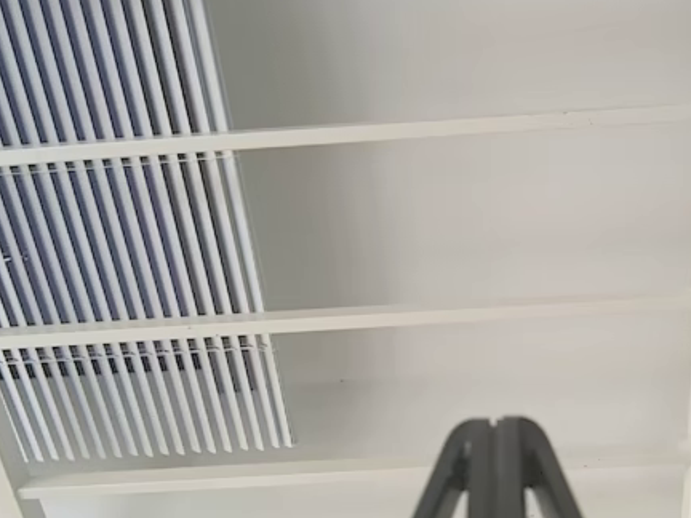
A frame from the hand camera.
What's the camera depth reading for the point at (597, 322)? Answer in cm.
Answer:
104.3
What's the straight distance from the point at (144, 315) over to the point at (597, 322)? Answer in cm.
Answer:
58.1
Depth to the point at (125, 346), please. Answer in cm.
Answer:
94.8
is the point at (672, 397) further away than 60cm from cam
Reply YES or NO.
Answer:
YES.
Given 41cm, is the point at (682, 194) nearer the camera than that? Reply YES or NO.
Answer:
NO.
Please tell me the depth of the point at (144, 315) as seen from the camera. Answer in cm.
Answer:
92.2
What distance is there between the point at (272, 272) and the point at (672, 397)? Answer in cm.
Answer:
59.0
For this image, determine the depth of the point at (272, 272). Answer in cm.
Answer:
110.8
